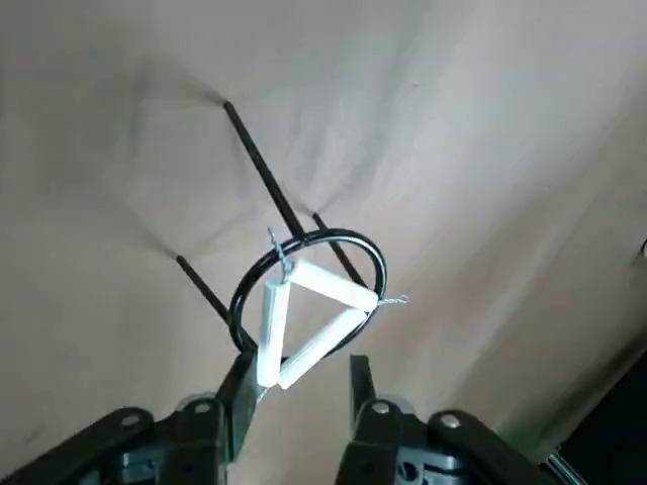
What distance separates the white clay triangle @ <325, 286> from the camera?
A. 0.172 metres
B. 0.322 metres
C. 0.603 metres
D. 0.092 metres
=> A.
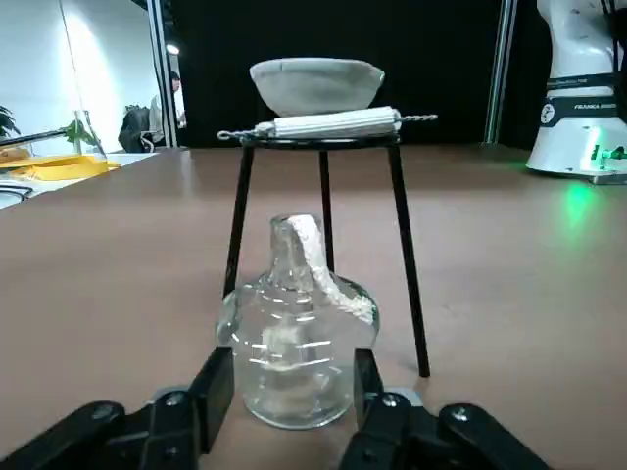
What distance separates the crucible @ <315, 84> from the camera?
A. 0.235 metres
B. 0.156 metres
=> B.
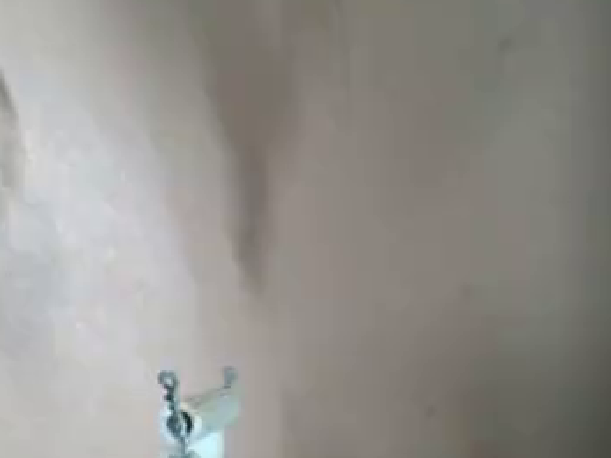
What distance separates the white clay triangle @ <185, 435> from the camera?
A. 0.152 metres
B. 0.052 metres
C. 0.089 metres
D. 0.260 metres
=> A.
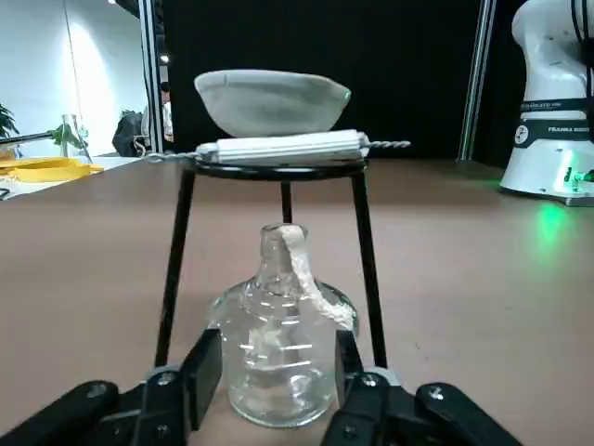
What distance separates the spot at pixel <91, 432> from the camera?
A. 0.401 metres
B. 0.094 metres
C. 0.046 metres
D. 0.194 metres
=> B.
